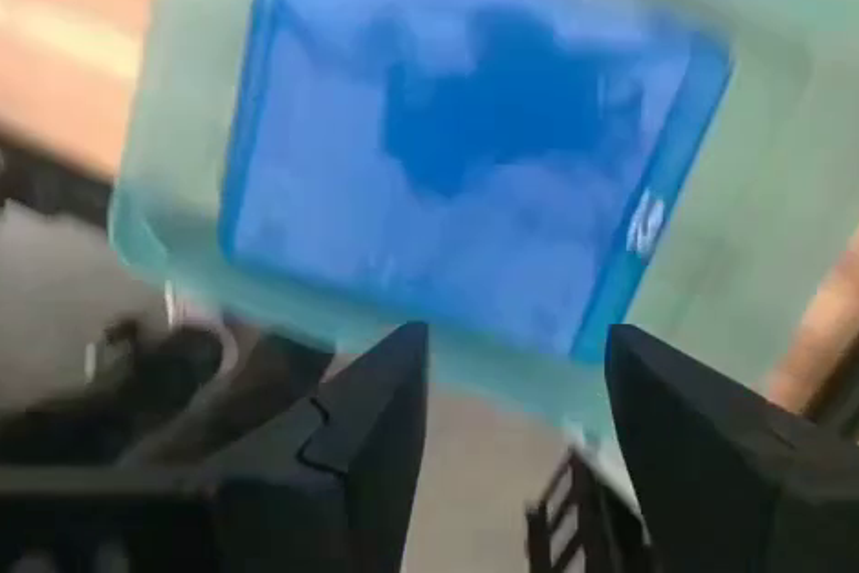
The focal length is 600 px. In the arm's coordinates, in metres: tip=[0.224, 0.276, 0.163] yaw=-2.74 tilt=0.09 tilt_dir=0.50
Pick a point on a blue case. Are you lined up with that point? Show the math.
Blue case: pixel (471, 121)
Spot straight below the gripper: (521, 159)
Offset right in the picture: about -0.020 m
Offset up in the picture: about 0.014 m
Picture right, in the arm's axes = (cos(yaw), sin(yaw)) = (cos(-2.74), sin(-2.74)) = (-0.920, -0.391)
Picture up, in the arm's axes = (-sin(yaw), cos(yaw)) = (0.391, -0.920)
Move = offset right * picture right + offset up * picture up = -0.020 * (-0.920, -0.391) + 0.014 * (0.391, -0.920) = (0.024, -0.005) m
Target = tip + move = (0.224, 0.276) + (0.024, -0.005) = (0.248, 0.271) m
Length of the move = sqrt(0.024^2 + (-0.005)^2) = 0.025 m
Lined up (within 0.02 m)? 0.025 >= 0.02, so no
